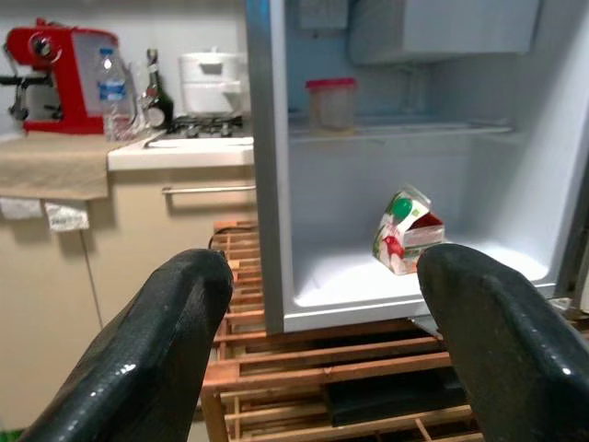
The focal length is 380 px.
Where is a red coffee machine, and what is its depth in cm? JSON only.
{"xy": [46, 69], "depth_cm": 93.8}
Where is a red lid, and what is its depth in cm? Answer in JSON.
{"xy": [331, 83], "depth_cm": 47.3}
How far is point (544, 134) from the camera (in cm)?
49.1
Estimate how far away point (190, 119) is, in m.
1.060
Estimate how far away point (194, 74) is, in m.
1.014
